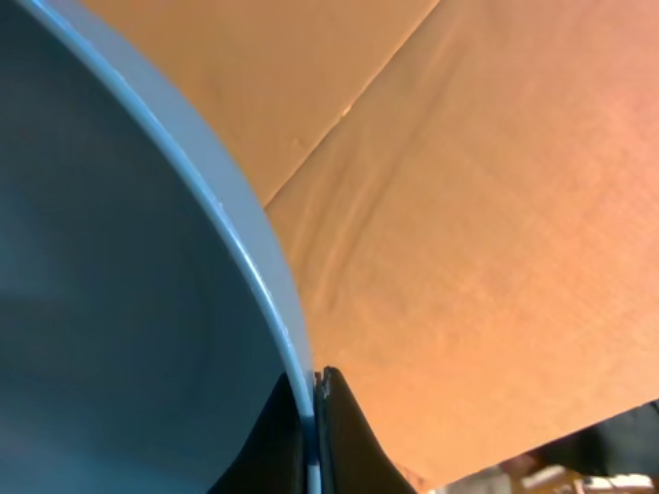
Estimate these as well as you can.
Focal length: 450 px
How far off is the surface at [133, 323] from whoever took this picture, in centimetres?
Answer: around 12.4 centimetres
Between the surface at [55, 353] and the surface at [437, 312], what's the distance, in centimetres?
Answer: around 32.3 centimetres
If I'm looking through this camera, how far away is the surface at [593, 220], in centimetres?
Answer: around 32.8 centimetres
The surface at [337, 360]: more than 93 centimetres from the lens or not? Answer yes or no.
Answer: no
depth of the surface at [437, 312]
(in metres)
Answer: around 0.402 metres
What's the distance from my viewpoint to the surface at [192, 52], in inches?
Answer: around 11.5 inches
